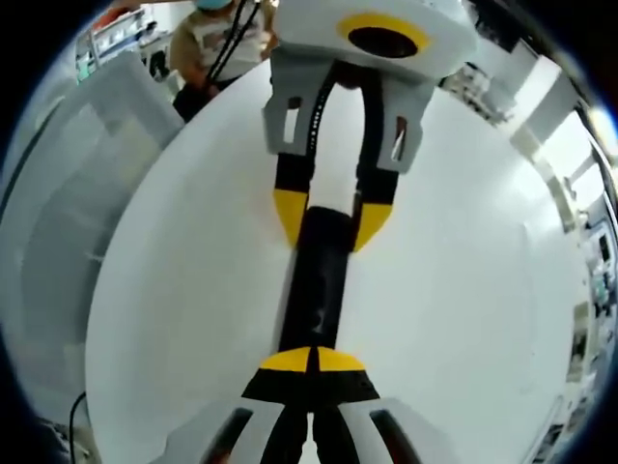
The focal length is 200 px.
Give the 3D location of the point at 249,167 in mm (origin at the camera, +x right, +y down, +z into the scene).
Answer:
(-59, -79, 182)

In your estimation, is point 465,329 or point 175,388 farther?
point 465,329

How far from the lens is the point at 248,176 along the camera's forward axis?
0.179 meters

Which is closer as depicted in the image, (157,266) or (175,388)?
(175,388)

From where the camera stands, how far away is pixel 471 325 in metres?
0.153

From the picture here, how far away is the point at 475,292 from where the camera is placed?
166 mm

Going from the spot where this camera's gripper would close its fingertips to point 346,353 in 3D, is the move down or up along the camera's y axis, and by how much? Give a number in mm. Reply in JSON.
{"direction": "down", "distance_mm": 22}

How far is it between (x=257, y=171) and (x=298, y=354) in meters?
0.160

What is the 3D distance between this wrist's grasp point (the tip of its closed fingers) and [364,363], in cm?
4.5

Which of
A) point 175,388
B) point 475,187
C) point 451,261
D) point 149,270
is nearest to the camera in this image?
point 175,388

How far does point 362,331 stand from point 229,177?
17.9 cm

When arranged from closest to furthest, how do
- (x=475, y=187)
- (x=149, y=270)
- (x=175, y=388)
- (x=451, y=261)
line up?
1. (x=175, y=388)
2. (x=149, y=270)
3. (x=451, y=261)
4. (x=475, y=187)

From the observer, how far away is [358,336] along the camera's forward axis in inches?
5.61

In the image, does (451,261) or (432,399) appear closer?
(432,399)

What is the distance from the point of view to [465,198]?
0.687ft

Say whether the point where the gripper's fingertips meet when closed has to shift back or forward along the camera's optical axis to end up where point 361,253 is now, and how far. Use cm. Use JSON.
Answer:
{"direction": "forward", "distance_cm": 3.7}

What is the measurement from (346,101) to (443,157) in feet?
0.550

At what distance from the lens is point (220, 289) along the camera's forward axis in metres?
0.143

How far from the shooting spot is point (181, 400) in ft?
0.348

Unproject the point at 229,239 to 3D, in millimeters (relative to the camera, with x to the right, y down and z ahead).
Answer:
(-65, -8, 156)

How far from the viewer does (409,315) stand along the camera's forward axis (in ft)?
0.498

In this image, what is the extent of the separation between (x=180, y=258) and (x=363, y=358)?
16.7 cm

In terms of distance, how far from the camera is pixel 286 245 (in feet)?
0.526

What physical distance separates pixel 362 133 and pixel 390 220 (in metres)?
0.124

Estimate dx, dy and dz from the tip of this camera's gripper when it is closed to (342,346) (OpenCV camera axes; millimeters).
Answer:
(13, 17, 12)

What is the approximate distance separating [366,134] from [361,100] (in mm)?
230

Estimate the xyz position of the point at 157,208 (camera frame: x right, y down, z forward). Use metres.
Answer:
(-0.149, -0.040, 0.158)
